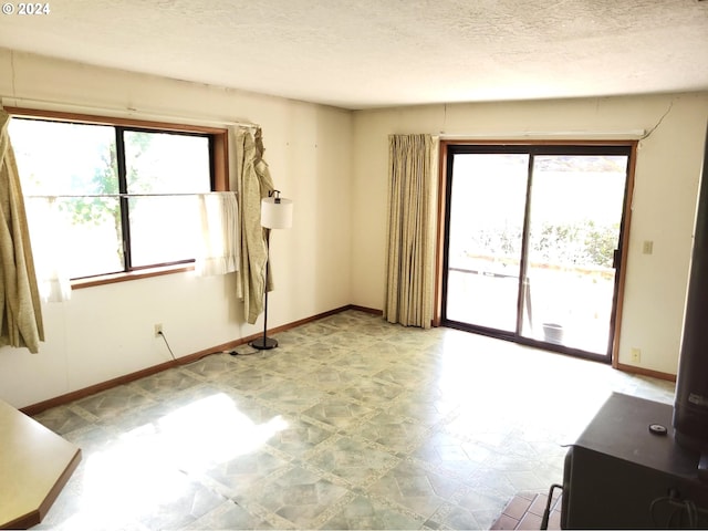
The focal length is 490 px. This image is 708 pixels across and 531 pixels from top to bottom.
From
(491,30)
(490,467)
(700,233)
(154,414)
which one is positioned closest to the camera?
(700,233)

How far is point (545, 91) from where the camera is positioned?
407 centimetres

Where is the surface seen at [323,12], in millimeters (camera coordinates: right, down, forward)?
(-133, -1103, 2158)

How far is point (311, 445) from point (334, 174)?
349 cm

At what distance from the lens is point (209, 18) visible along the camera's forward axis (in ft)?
7.56

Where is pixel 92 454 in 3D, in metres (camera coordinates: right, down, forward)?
(-1.56, 1.12, 2.94)

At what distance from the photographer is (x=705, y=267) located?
4.57 ft

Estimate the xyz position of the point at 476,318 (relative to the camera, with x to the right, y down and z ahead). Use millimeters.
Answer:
(1368, 588, 5535)

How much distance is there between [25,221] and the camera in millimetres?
3178

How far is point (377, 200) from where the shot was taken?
19.3ft

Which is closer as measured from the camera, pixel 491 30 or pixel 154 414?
pixel 491 30

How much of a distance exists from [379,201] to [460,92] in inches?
73.9

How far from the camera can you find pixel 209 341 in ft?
15.2

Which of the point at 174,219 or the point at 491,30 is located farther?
the point at 174,219

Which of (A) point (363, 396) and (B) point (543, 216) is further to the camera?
(B) point (543, 216)

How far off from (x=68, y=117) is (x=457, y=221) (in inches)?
149

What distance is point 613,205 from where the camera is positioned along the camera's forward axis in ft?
14.8

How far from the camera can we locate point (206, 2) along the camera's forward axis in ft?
6.86

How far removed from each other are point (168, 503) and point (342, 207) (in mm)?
4048

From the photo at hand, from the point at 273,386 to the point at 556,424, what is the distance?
2.12m

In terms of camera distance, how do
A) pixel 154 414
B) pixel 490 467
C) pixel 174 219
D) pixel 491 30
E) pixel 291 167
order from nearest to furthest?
pixel 491 30
pixel 490 467
pixel 154 414
pixel 174 219
pixel 291 167

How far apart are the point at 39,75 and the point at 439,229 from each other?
3853 mm

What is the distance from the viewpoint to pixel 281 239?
526cm
